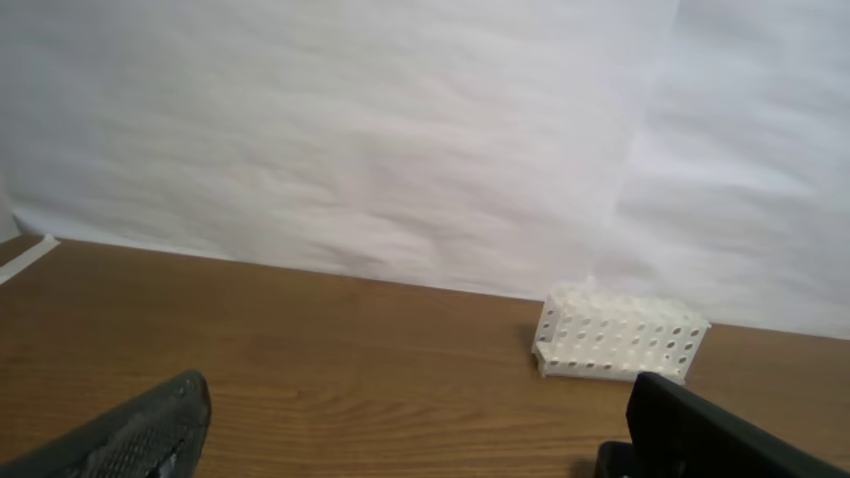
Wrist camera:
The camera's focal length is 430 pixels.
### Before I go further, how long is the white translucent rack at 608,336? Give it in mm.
186 mm

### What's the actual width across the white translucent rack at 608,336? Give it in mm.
100 mm

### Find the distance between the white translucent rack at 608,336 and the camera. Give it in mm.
496 mm

